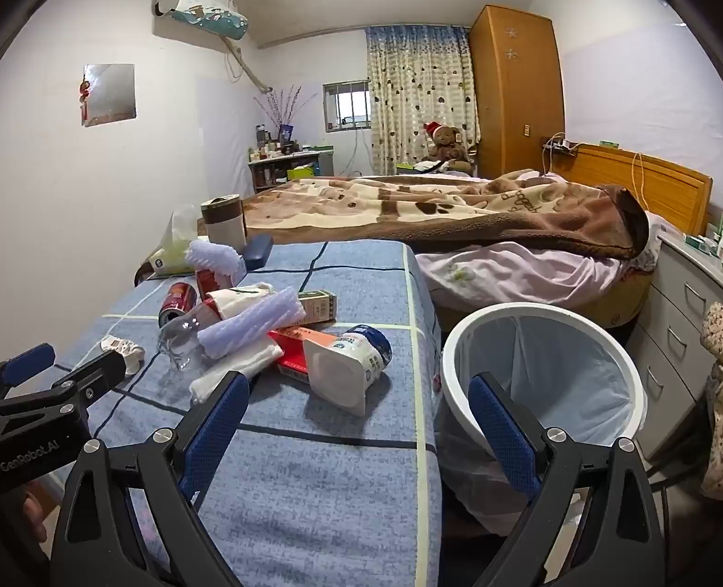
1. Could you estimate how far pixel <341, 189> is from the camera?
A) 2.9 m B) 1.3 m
B
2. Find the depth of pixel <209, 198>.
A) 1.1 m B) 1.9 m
B
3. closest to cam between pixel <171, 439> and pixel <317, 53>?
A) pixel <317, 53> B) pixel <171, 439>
B
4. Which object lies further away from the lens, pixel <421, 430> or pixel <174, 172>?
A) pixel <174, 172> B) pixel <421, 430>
A
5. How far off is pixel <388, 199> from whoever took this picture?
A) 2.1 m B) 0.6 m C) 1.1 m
C
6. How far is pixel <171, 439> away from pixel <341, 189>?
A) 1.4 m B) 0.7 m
A
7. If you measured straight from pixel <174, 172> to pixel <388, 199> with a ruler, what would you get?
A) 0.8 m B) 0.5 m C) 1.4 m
C
